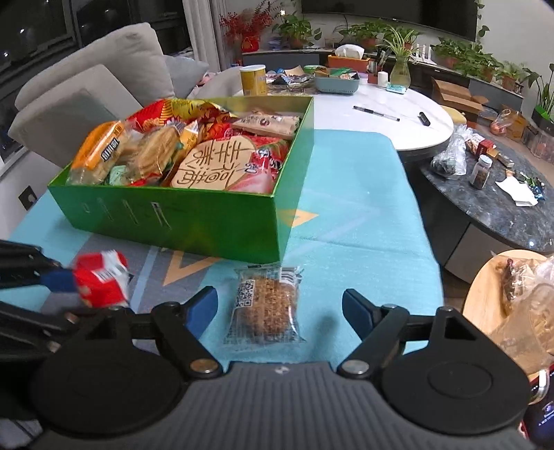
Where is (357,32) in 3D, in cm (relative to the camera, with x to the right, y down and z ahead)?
(62.7, -159.8, 155.4)

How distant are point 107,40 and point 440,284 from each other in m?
0.694

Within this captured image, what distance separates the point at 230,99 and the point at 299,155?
15.8cm

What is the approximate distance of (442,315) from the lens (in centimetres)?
7.6

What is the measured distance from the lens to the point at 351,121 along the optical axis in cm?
59.8

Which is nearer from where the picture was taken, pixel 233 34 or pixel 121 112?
pixel 121 112

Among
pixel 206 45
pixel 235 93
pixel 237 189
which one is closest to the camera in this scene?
pixel 237 189

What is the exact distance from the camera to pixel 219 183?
0.192 metres

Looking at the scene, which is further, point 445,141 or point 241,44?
point 241,44

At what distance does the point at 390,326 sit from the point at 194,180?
0.180 m

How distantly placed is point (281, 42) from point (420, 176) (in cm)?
194.2

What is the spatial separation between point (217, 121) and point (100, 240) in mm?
184

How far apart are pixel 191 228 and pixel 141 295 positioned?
7.1 cm

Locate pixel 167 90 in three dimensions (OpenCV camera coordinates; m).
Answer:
(-0.270, -0.336, 0.512)

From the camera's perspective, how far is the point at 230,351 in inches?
5.86

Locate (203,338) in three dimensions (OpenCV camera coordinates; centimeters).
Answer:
(-5.1, 7.2, 15.6)

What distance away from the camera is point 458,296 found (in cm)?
59.5

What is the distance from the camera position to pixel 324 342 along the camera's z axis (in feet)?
0.493

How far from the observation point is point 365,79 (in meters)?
0.860

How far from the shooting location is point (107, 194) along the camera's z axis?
0.588ft

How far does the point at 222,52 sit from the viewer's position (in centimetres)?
187.4

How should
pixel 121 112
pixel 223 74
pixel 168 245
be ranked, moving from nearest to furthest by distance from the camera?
1. pixel 168 245
2. pixel 121 112
3. pixel 223 74

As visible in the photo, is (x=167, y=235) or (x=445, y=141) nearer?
(x=167, y=235)
